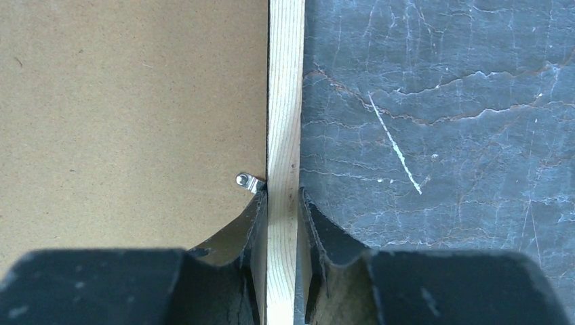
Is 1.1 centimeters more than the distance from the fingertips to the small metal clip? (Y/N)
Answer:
N.
